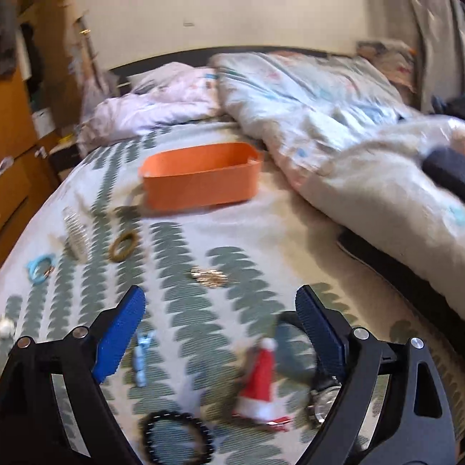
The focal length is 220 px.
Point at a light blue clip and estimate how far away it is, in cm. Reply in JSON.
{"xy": [138, 357], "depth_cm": 17.1}
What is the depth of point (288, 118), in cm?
45.2
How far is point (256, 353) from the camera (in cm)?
17.4
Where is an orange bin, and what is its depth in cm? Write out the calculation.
Position in the image: (218, 173)
Edges: (143, 184), (260, 167)
Size in the image = sqrt((260 - 143)^2 + (184 - 167)^2) = 118 px
Actual size: about 18.6 cm
Distance = focal length * actual size / size in the image = 220 * 18.6 / 118 = 34.7 cm
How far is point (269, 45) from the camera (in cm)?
125.5
